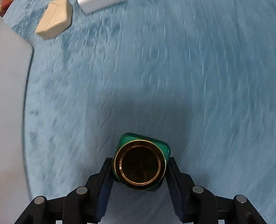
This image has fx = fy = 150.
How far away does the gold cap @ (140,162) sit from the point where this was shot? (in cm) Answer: 9.5cm
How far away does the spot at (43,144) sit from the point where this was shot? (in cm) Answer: 14.3cm
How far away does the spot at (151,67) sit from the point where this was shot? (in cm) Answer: 13.6cm
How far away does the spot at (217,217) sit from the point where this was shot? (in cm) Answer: 4.8cm
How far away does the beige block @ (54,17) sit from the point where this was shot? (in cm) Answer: 14.2cm
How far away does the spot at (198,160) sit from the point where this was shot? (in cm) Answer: 12.0cm
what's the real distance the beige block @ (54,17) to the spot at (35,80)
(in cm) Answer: 8.6cm
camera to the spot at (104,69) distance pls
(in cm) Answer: 14.3cm
